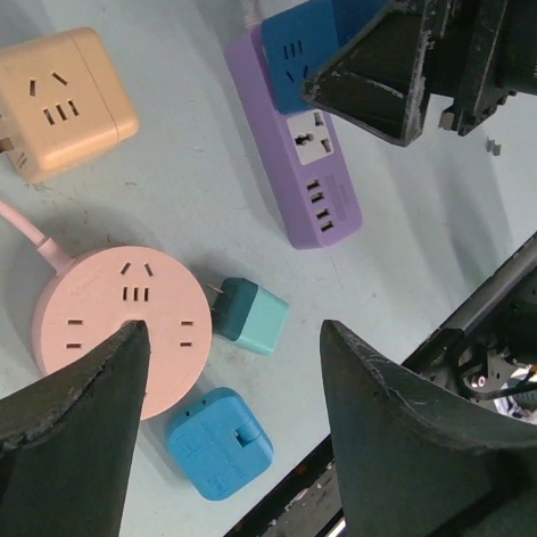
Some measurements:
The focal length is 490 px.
Operator: Plotting raw top-origin pixel (x, y) centers on a standard y-up chart, which point sits nearer the chart's bottom, the blue cube socket at [219, 444] or the beige cube socket at [58, 113]?
Robot: the beige cube socket
Operator: Someone behind the camera is looking at the blue cube socket at [219, 444]. Which way should they turn their head to see the beige cube socket at [58, 113], left or right?
Robot: left
Operator: Moving your eyes upward from the bottom of the picture, which do you hit first: the blue cube socket at [219, 444] or the beige cube socket at [58, 113]?
Robot: the blue cube socket
